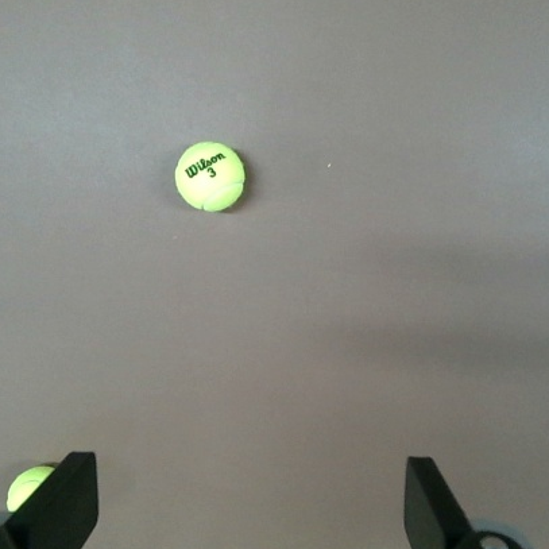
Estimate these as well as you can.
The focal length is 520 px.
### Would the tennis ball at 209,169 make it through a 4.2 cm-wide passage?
no

